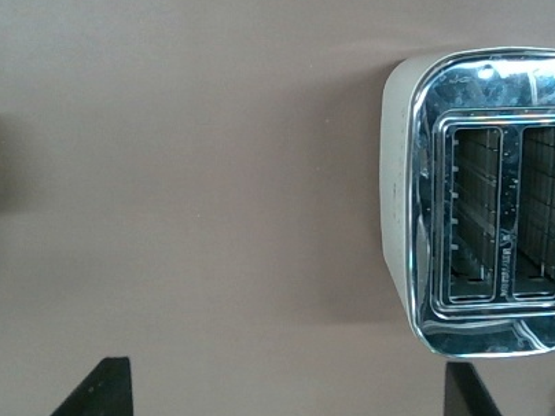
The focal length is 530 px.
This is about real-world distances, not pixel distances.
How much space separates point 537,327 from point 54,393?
1.784 feet

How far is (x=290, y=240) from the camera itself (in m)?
0.60

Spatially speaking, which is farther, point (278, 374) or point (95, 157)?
point (278, 374)

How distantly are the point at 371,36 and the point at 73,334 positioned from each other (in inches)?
18.56

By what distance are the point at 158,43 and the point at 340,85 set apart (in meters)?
0.19

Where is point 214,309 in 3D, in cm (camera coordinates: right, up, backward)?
(-7.0, -11.5, -62.3)

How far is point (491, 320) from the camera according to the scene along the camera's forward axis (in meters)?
0.42

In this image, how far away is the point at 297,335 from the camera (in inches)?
24.69

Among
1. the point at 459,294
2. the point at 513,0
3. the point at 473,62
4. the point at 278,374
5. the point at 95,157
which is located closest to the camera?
the point at 473,62

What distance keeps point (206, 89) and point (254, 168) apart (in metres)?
0.10

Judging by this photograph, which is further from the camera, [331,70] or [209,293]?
[209,293]

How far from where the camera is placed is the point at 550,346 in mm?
419

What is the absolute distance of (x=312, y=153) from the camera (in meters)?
0.57

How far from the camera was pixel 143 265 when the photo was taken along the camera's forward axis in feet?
2.01

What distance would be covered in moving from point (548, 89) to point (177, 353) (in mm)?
486

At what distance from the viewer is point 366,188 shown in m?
0.58

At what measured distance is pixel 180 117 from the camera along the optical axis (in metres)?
0.57

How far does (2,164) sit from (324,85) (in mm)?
353

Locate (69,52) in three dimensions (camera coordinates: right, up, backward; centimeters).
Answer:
(-21.1, 15.9, -55.5)

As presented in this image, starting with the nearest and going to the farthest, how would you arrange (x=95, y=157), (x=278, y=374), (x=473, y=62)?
(x=473, y=62) < (x=95, y=157) < (x=278, y=374)

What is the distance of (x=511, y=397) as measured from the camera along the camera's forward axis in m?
0.64

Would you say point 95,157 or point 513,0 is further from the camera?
point 95,157

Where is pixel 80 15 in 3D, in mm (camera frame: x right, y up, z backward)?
(-198, 195, -544)
